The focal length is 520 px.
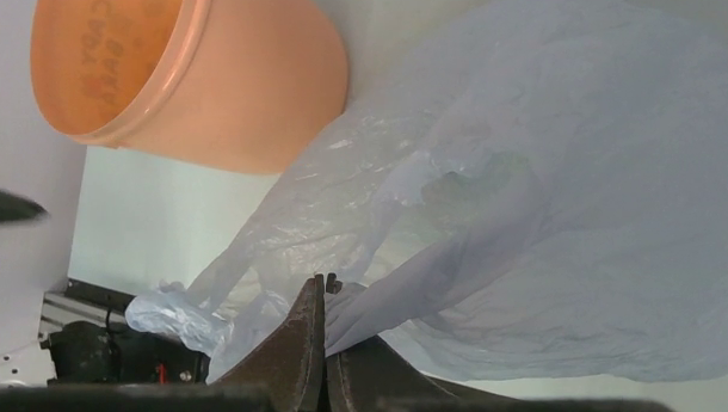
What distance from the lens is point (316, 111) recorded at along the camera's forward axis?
1.788 ft

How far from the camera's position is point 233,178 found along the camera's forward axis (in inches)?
25.83

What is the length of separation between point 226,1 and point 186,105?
86 mm

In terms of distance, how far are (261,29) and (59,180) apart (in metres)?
0.617

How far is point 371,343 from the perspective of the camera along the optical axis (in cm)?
9.5

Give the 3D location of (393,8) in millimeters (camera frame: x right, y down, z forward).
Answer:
(30, -212, 568)

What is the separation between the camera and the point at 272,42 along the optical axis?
45.9 centimetres

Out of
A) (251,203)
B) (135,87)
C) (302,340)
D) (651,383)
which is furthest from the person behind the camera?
(251,203)

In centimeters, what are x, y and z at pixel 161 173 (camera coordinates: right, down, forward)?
(-29.4, -4.7, 73.2)

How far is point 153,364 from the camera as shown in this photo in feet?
2.144

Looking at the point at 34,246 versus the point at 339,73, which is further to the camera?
the point at 34,246

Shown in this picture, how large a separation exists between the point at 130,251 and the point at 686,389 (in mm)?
692

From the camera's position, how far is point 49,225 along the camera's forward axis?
0.851 meters

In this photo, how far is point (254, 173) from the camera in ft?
1.975

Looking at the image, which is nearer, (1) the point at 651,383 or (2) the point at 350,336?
(2) the point at 350,336

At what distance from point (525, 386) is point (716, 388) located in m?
0.134

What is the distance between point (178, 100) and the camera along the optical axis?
1.321ft

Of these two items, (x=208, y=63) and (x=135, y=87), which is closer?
(x=208, y=63)

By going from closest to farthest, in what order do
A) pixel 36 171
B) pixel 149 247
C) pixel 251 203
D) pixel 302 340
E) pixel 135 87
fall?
pixel 302 340
pixel 135 87
pixel 251 203
pixel 149 247
pixel 36 171

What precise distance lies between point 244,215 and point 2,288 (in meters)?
0.482

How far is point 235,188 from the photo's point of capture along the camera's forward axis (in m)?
0.652

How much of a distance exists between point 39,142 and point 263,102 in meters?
0.575

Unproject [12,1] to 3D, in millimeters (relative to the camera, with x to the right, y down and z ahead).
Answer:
(-554, -322, 784)
